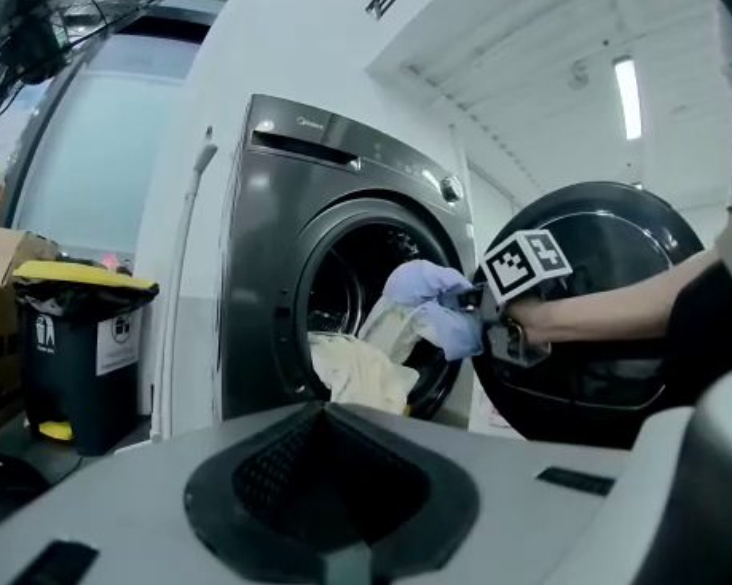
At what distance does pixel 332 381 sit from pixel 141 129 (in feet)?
5.755

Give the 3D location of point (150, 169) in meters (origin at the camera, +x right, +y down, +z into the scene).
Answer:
(-1.188, -0.707, 0.917)

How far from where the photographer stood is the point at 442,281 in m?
0.406

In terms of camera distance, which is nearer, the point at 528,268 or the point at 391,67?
the point at 528,268

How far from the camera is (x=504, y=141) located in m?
2.712

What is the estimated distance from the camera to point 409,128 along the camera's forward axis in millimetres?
1763

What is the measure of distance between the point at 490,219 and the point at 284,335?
318.9cm

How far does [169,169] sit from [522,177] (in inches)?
173.52

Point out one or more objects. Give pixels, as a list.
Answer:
- standing fan (32, 21)

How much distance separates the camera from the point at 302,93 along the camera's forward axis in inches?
46.07

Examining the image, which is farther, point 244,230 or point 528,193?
point 528,193

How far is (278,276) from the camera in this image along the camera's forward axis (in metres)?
0.316

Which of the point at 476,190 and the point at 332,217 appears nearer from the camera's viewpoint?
the point at 332,217

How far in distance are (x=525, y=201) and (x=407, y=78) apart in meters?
3.069

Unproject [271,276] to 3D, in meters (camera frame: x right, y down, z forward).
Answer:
(-0.128, -0.022, 0.310)

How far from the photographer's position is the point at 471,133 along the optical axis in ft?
7.993

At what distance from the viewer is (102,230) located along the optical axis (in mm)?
780

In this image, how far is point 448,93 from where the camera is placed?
2041mm
